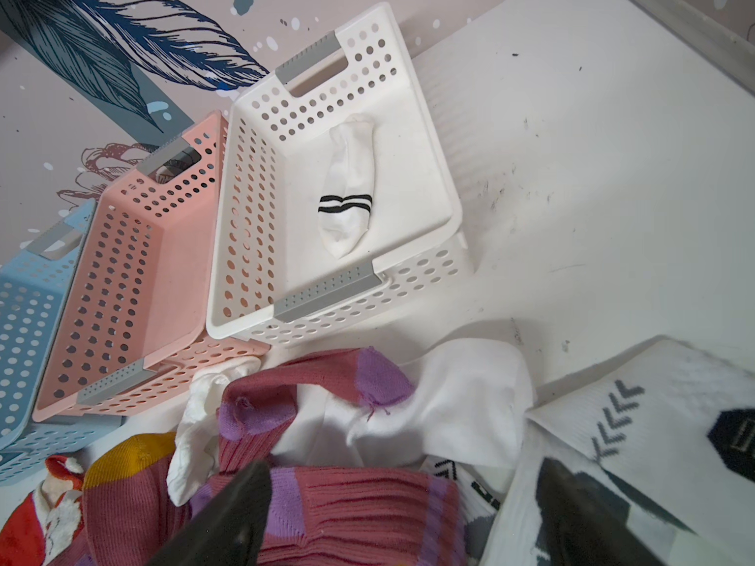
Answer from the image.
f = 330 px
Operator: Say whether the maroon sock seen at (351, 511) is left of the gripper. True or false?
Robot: True
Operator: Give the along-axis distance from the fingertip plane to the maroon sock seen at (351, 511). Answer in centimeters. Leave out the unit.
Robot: 5.9
